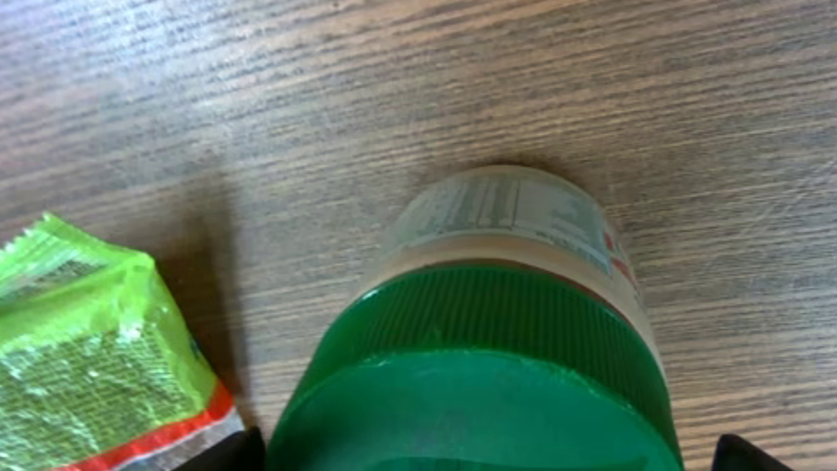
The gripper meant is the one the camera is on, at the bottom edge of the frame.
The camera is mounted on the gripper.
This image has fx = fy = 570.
**What's the fingertip-to-target distance if the target is the green packet at (80, 399)? Round it. Reply in plain English.**
The separation between the fingertips and the green packet at (80, 399) measures 13 cm.

